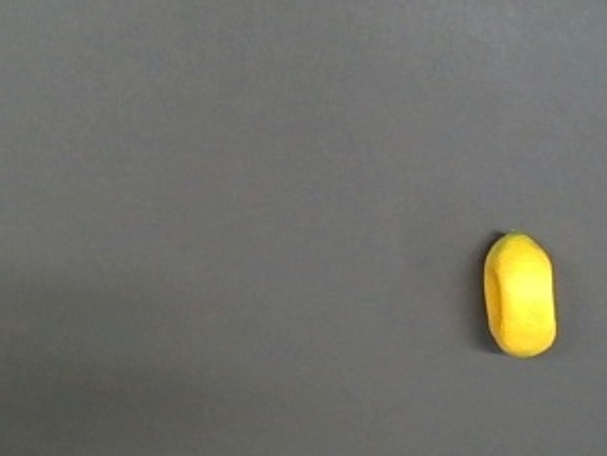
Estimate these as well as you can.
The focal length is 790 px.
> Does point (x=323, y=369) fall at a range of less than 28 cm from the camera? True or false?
false
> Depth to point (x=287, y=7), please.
52.9 cm
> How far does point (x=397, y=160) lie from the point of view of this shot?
54.7 cm
